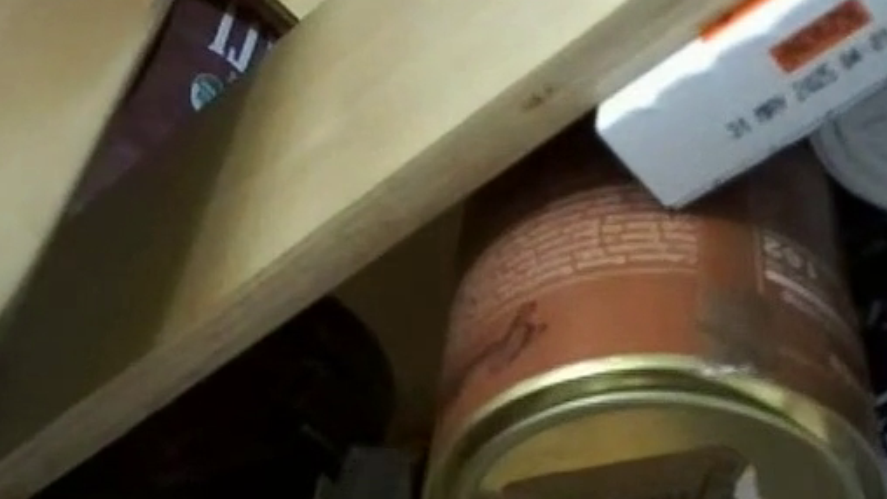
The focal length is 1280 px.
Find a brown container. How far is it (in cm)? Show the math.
Pixel: (655, 470)
Endpoints: (445, 373), (870, 415)
Size in pixels = sqrt((870 - 445)^2 + (415 - 373)^2) = 427 px
Physical size ≈ 7.0 cm
Depth = focal length * physical size / size in pixels = 1280 * 7.0 / 427 = 21.0 cm
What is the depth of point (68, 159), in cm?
23.3
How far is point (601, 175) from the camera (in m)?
0.222
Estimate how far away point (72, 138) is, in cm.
23.5
